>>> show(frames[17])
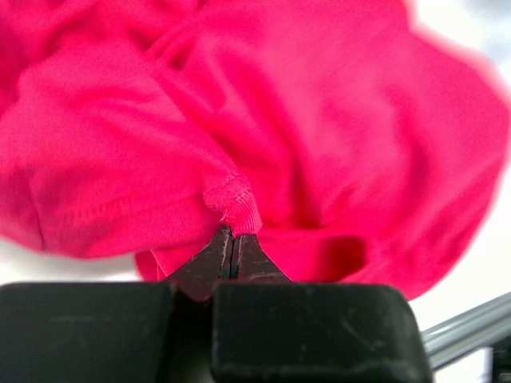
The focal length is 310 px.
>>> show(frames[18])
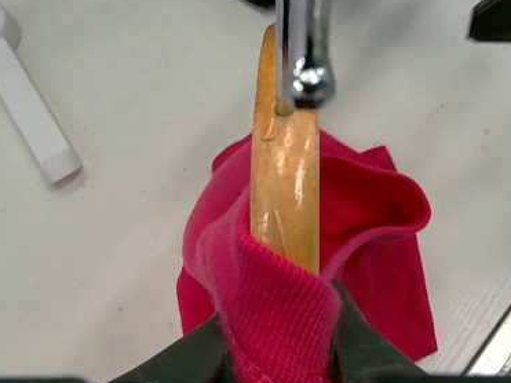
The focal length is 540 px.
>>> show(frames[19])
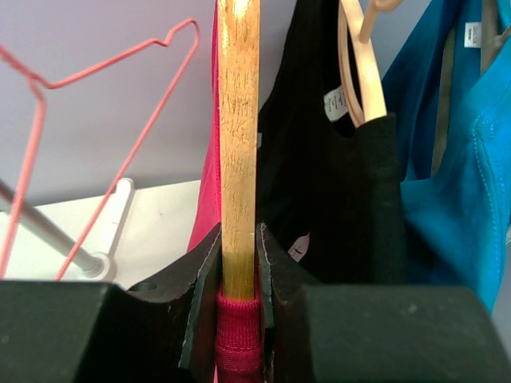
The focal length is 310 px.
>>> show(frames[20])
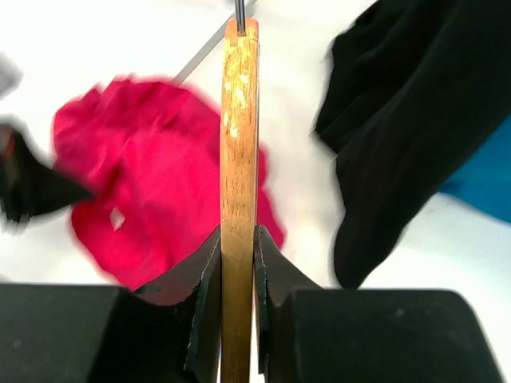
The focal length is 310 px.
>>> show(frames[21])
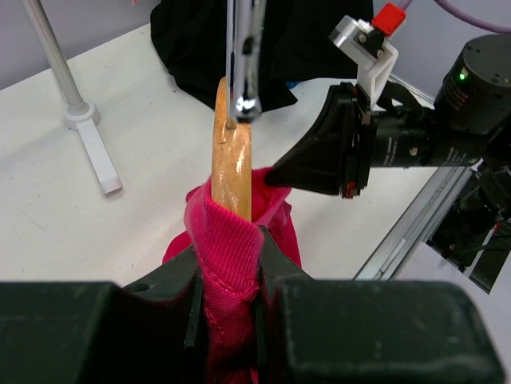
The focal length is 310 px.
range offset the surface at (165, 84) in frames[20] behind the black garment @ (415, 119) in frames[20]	0.29 m
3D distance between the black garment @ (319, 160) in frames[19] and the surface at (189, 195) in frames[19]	0.43 m
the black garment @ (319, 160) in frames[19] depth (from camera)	0.25 m
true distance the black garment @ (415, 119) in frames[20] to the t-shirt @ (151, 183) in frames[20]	0.30 m
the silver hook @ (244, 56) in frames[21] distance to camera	0.07 m
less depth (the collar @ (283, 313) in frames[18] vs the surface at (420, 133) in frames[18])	the collar @ (283, 313) in frames[18]
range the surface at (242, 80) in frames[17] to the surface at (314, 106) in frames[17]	0.04 m
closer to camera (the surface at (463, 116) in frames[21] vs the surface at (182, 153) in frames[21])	the surface at (463, 116) in frames[21]
